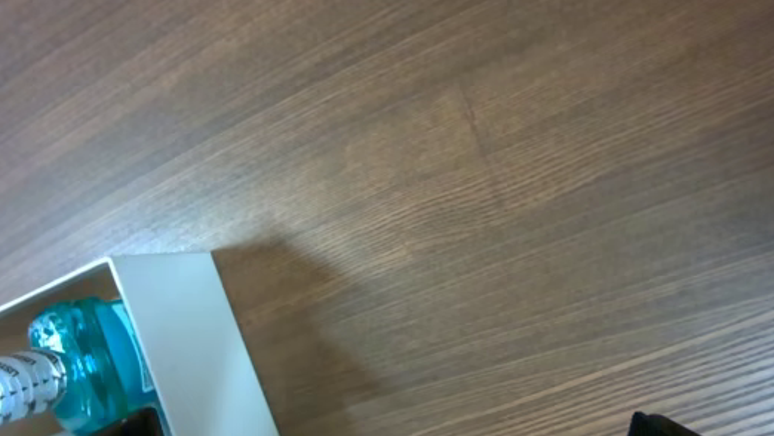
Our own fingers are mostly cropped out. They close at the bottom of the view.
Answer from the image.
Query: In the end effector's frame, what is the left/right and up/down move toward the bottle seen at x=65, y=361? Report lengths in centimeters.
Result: It's 18.2 cm to the left and 8.4 cm down.
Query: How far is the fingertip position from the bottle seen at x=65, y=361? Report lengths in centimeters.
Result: Distance from the fingertips to the bottle seen at x=65, y=361: 24.0 cm.
